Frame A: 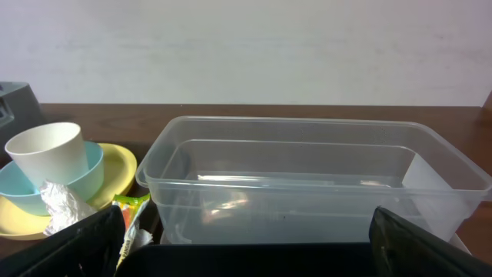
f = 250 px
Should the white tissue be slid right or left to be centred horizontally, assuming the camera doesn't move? Right.
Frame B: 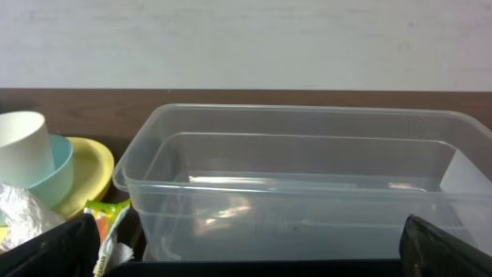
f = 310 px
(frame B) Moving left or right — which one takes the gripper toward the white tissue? Left.
